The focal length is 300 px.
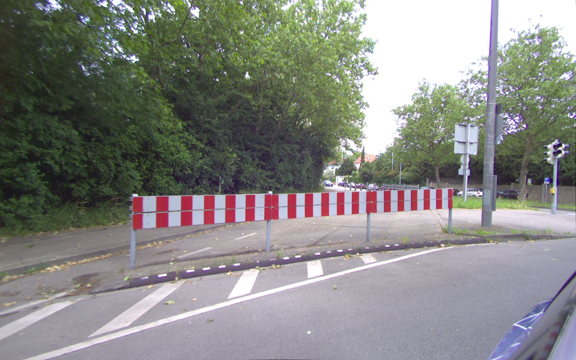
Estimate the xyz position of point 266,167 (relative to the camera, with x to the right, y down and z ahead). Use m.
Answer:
(-1.12, -0.57, 19.00)

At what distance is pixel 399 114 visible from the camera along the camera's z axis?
36.2 meters

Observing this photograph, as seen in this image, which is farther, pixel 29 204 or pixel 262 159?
pixel 262 159

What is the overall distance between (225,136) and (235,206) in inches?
392

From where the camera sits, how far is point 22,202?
6.67 meters

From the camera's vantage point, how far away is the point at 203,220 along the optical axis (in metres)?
5.35

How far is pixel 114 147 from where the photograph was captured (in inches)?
329

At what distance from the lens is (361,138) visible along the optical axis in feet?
93.4

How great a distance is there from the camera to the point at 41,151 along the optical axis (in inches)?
274

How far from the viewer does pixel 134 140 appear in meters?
8.90

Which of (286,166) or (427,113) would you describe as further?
(427,113)

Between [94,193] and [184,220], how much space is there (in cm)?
494

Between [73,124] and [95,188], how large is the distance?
1814mm

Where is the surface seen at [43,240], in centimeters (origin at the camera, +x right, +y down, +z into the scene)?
(-496, 126, 612)

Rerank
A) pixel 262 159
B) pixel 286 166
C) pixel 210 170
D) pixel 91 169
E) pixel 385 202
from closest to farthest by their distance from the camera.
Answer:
pixel 385 202
pixel 91 169
pixel 210 170
pixel 262 159
pixel 286 166

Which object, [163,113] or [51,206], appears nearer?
[51,206]

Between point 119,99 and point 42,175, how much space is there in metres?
2.83

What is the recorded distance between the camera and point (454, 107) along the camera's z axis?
27.6 metres

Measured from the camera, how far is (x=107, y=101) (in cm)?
830

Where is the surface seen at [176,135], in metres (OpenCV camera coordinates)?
(-4.10, -1.50, 11.39)

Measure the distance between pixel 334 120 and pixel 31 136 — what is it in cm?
1987

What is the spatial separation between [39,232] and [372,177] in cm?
7682

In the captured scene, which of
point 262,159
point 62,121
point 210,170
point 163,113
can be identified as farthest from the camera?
point 262,159
